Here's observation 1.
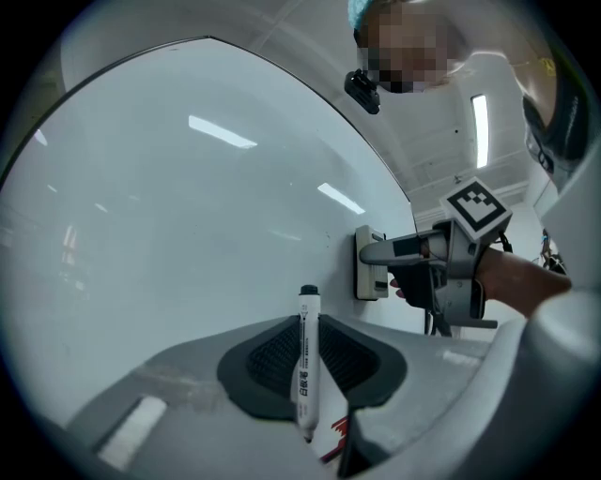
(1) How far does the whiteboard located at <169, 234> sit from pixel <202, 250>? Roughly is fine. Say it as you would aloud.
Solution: One inch
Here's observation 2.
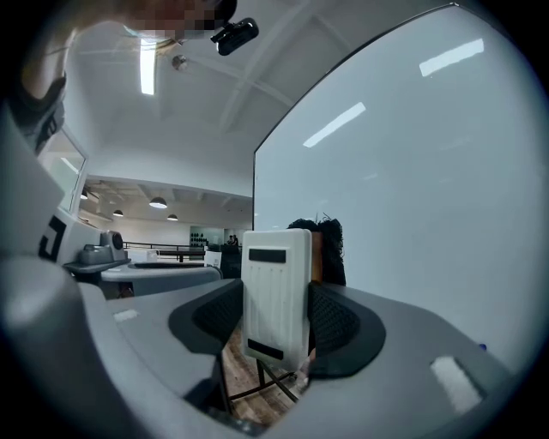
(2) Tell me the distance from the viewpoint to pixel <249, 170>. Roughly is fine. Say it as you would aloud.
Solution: One hundred forty-three inches
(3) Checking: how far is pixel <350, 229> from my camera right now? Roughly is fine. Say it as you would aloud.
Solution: Eleven inches
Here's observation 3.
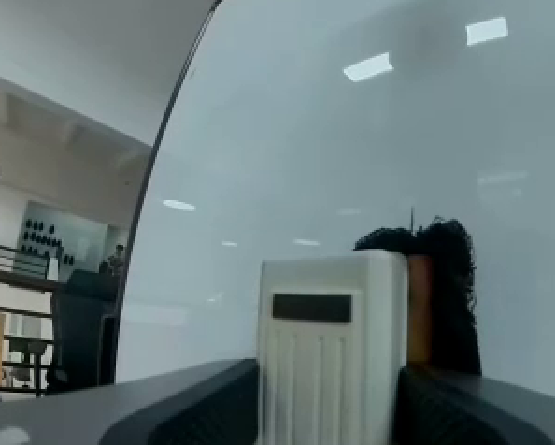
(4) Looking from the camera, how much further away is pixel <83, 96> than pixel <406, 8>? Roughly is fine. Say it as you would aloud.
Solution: Ninety inches
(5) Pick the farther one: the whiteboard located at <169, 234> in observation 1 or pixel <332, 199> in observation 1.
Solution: Pixel <332, 199> in observation 1
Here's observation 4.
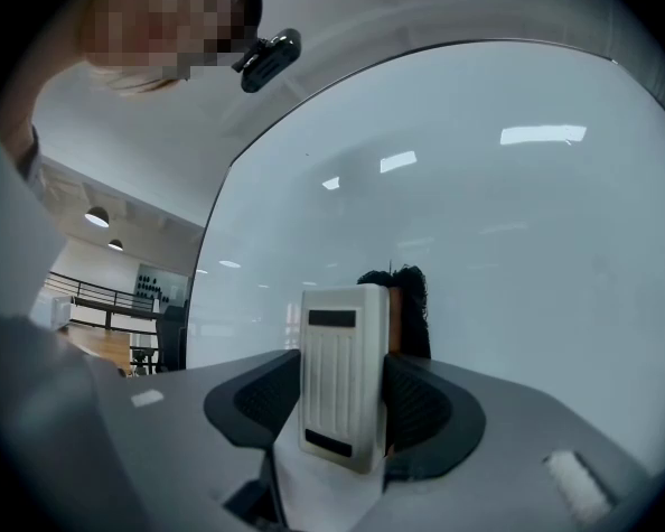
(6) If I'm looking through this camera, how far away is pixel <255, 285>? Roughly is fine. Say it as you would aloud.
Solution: Eight inches
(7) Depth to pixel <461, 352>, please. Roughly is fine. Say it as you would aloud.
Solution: Three inches
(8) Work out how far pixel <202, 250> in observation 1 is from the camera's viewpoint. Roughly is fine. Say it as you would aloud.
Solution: Four inches
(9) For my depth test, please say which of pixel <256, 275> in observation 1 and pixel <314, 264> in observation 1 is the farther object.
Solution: Pixel <314, 264> in observation 1
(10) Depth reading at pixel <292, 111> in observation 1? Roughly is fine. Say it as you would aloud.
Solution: Nine inches
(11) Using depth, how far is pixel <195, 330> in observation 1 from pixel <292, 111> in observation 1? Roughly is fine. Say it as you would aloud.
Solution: Fourteen inches
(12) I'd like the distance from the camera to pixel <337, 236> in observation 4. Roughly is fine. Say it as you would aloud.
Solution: Six inches
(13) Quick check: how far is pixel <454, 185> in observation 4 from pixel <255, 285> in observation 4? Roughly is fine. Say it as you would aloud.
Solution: Ten inches
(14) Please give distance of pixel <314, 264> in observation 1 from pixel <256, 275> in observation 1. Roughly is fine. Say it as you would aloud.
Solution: Three inches
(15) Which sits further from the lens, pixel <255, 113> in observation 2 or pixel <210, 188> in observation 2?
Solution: Pixel <210, 188> in observation 2
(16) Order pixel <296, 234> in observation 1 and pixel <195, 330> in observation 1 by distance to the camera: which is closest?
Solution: Pixel <195, 330> in observation 1
